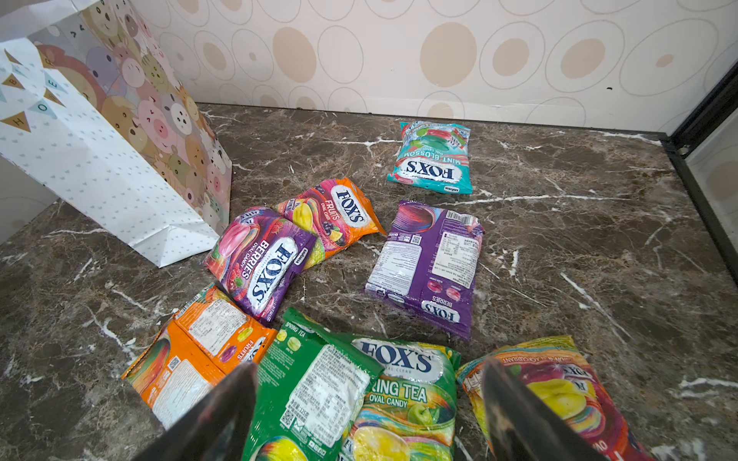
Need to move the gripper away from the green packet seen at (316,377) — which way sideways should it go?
Right.
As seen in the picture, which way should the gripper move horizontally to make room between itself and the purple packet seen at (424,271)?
Left.
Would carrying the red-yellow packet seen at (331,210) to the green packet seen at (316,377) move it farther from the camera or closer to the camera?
Closer.
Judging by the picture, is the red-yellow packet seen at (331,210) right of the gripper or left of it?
Left.
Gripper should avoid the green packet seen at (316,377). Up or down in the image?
Up.
